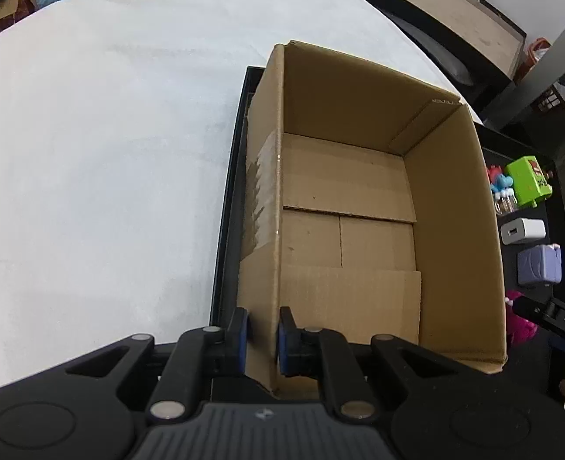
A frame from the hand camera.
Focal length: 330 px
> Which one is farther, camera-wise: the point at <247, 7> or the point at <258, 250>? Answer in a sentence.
For the point at <247, 7> versus the point at <258, 250>, the deeper object is the point at <247, 7>.
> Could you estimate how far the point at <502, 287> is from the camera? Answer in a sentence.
The point at <502, 287> is at a depth of 17 cm.
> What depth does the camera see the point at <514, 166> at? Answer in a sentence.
The distance from the camera to the point at <514, 166> is 29 cm.
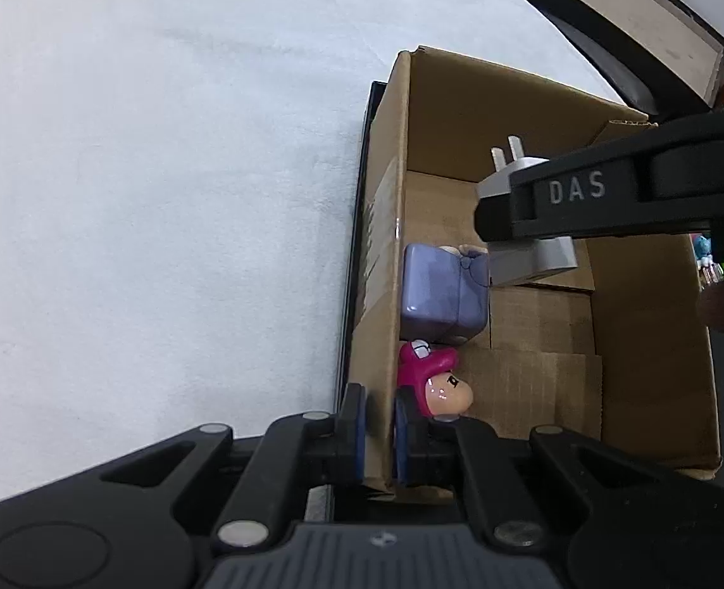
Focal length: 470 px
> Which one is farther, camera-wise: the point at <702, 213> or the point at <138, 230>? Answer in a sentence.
For the point at <702, 213> versus the point at <138, 230>, the deeper object is the point at <138, 230>.
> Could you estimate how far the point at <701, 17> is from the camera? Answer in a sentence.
The point at <701, 17> is at a depth of 57 cm.
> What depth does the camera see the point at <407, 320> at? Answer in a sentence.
The distance from the camera to the point at <407, 320> is 20 cm.
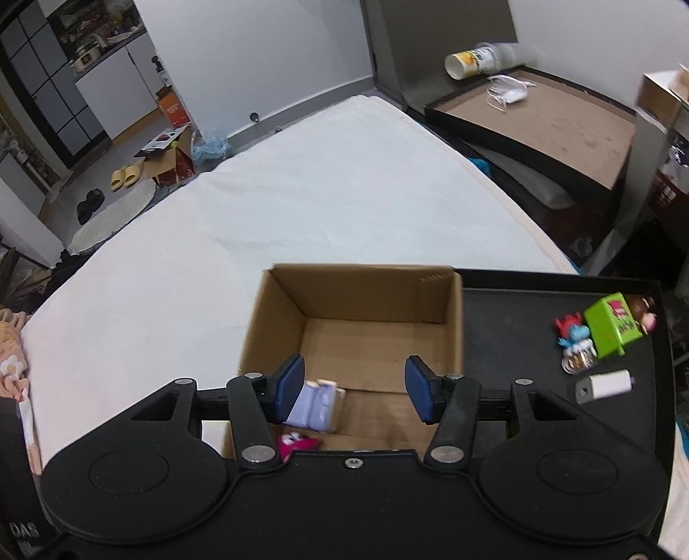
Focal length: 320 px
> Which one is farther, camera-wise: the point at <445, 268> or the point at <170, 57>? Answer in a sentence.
For the point at <445, 268> versus the point at <170, 57>, the deeper object is the point at <170, 57>.
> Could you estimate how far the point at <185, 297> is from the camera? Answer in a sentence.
The point at <185, 297> is at a depth of 38 cm.
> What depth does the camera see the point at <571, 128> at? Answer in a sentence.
The distance from the camera to the point at <571, 128> is 44 cm.
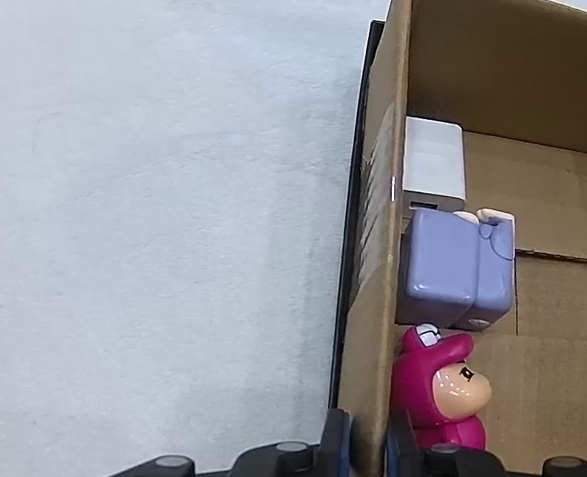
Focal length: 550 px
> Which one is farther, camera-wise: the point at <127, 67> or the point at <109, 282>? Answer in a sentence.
For the point at <127, 67> versus the point at <109, 282>, the deeper object is the point at <127, 67>.
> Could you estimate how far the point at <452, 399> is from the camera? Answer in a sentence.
The point at <452, 399> is at a depth of 18 cm.
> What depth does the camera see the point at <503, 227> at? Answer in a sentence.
The distance from the camera to the point at <503, 227> is 21 cm.
